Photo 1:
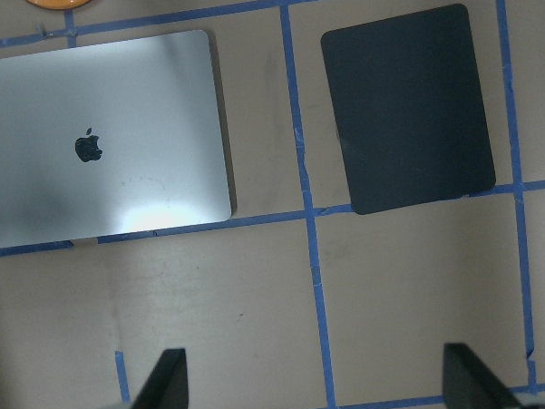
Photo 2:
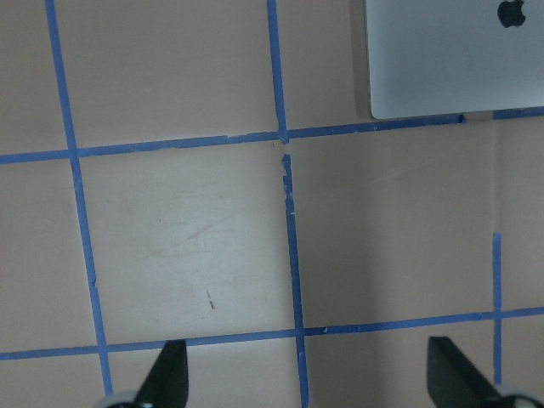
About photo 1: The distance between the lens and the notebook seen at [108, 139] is 48.4 centimetres.
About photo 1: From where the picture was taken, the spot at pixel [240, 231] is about 49.1 centimetres away.
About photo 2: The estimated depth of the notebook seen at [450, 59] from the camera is 42.4 centimetres.
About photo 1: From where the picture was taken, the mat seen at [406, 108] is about 46.6 centimetres away.
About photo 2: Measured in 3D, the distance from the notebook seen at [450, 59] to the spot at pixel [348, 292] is 28.6 centimetres.
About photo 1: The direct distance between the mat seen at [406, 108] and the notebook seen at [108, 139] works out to 33.8 centimetres.
